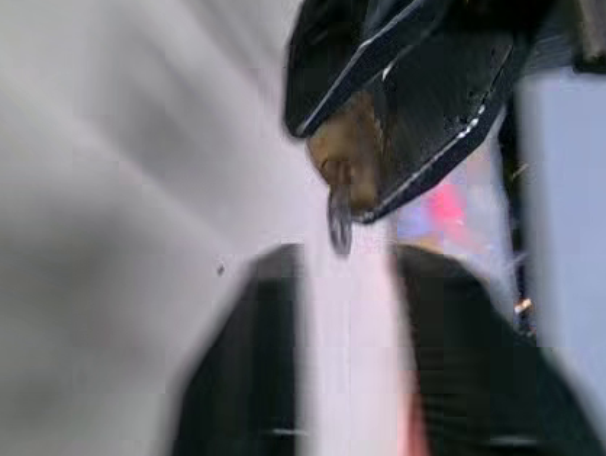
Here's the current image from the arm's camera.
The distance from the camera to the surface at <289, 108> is 9.2 cm.
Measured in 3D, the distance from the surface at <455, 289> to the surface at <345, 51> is 4.1 cm.
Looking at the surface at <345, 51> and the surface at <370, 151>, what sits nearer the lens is the surface at <345, 51>.
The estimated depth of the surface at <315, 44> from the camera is 9.3 cm.
